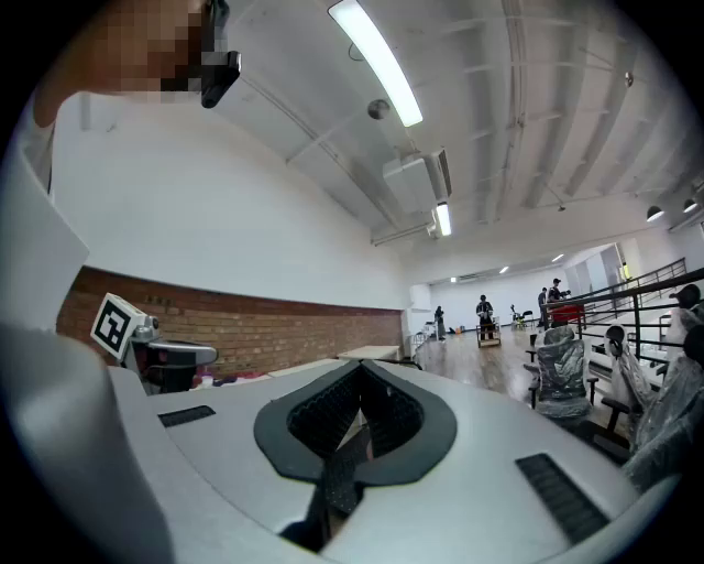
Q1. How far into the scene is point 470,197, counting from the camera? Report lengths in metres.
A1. 2.947 m

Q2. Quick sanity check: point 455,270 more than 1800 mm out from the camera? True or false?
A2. true

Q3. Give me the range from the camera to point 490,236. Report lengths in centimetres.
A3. 361.8 cm

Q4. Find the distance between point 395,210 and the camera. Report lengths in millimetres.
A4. 3225 mm

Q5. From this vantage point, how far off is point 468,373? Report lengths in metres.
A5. 2.518 m

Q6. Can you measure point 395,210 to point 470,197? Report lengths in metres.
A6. 1.677 m

